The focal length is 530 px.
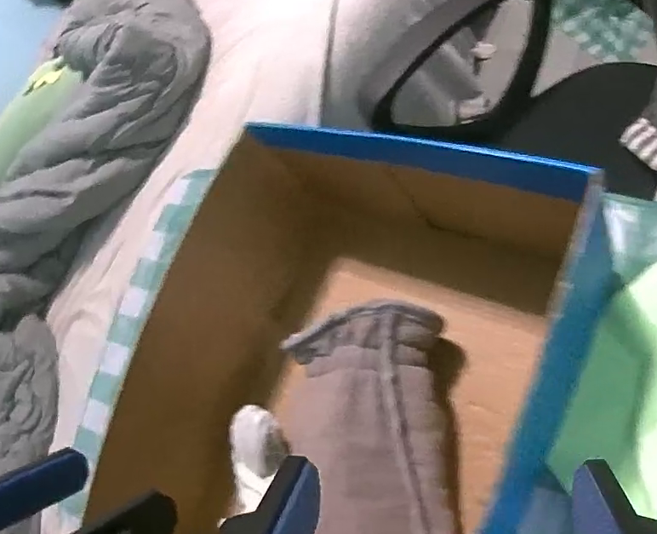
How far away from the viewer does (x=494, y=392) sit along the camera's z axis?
0.937 feet

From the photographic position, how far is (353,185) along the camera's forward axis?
340mm

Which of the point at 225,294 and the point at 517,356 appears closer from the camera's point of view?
the point at 517,356

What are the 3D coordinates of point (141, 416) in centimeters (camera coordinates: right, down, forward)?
(-12.5, 9.1, 31.9)

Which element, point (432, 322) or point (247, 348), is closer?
point (432, 322)

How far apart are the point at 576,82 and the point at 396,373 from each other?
0.522m

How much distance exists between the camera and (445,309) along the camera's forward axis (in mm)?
323

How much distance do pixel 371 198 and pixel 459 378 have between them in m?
0.132

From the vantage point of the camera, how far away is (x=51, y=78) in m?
1.296

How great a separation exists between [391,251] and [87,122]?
888 mm

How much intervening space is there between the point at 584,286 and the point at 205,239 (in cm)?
22.9

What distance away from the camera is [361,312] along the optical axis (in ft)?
0.952

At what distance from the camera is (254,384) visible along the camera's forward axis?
385 mm

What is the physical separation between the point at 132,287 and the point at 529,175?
1.394 ft

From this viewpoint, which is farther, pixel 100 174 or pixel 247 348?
pixel 100 174

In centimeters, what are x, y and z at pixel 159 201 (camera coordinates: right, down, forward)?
(-34.4, -13.7, 102.3)

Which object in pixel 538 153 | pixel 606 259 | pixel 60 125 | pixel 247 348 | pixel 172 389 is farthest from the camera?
pixel 60 125

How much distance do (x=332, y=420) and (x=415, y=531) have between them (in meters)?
0.076

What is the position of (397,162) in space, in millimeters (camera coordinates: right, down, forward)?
(35, -56, 274)

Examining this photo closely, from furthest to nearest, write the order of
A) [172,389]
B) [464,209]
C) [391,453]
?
[172,389] → [464,209] → [391,453]

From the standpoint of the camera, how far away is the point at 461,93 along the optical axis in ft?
4.011

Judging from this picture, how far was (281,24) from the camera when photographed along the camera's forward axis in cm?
105.6

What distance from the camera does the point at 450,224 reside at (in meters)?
0.327
